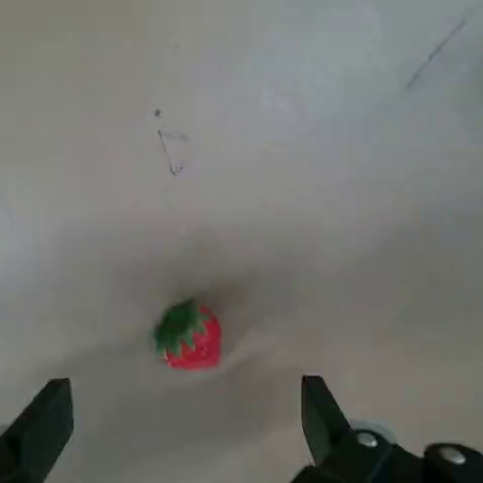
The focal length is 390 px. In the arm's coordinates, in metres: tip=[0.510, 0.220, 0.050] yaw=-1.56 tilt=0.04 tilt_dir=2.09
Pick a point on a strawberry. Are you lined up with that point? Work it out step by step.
Strawberry: pixel (188, 331)
Going straight down, the gripper lands at: (194, 354)
Gap right in the picture ≈ -0.003 m
Gap up in the picture ≈ 0.011 m
Picture right, in the arm's axes = (cos(yaw), sin(yaw)) = (cos(-1.56), sin(-1.56)) = (0.011, -1.000)
Picture up, in the arm's axes = (-sin(yaw), cos(yaw)) = (1.000, 0.011)
Move = gap right × picture right + gap up × picture up = -0.003 × (0.011, -1.000) + 0.011 × (1.000, 0.011) = (0.011, 0.003) m
Goal = tip + move = (0.510, 0.220) + (0.011, 0.003) = (0.521, 0.223) m
Length of the move = √(0.011² + 0.003²) = 0.011 m
Lined up (within 0.02 m)? 0.011 < 0.02, so yes
